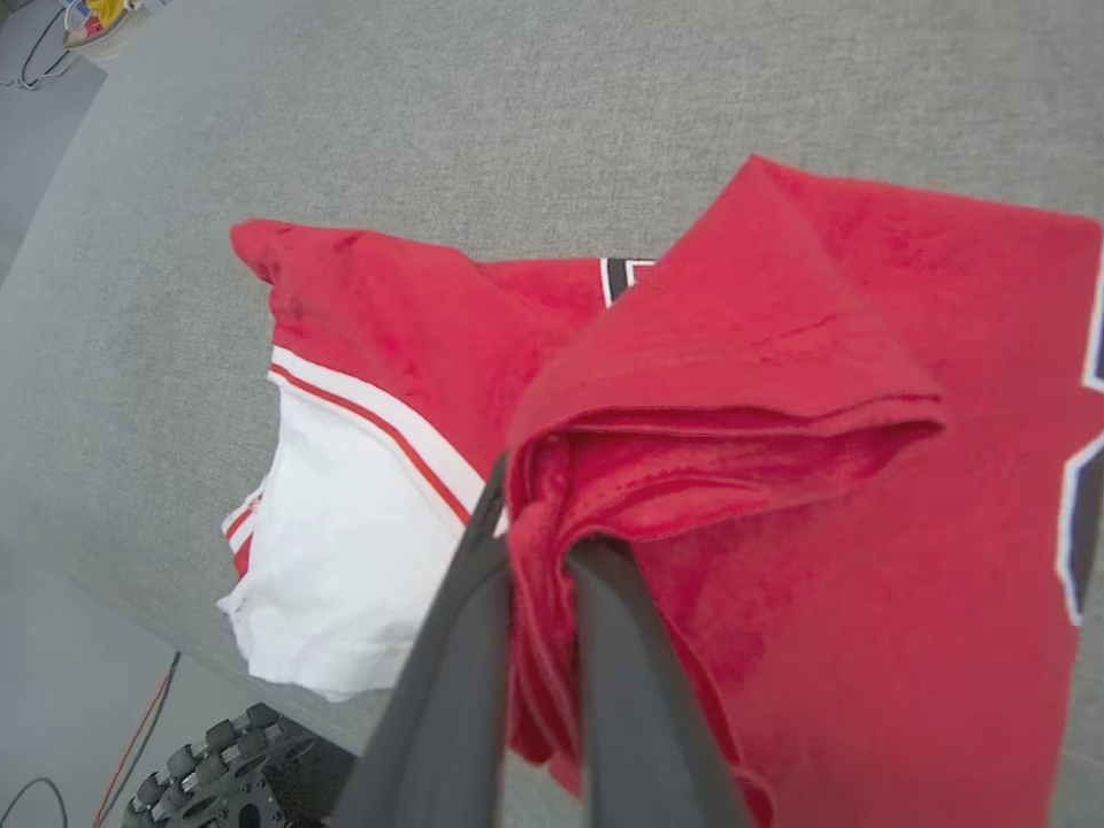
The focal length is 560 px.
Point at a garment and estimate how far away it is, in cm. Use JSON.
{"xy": [868, 665], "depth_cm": 13.7}
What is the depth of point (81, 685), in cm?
86.6
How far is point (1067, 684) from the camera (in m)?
0.12
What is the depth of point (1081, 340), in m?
0.14
